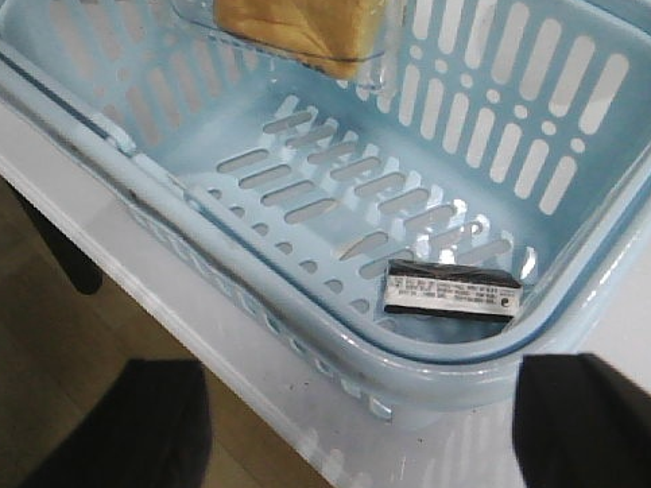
Input: Could you check which is nearer to the camera, the spot at pixel (143, 70) or the spot at pixel (574, 442)? Reply in plain English.
Output: Looking at the spot at pixel (143, 70) and the spot at pixel (574, 442), the camera sits closer to the spot at pixel (574, 442).
Input: How far back from the lens is the spot at pixel (263, 339), in cm? Reply in plain English.
Output: From the lens, the spot at pixel (263, 339) is about 41 centimeters away.
Input: If you measured from the camera, would the spot at pixel (178, 35) or the spot at pixel (170, 446) be closer? Reply in plain English.
Output: Comparing the spot at pixel (178, 35) with the spot at pixel (170, 446), the nearer to the camera is the spot at pixel (170, 446).
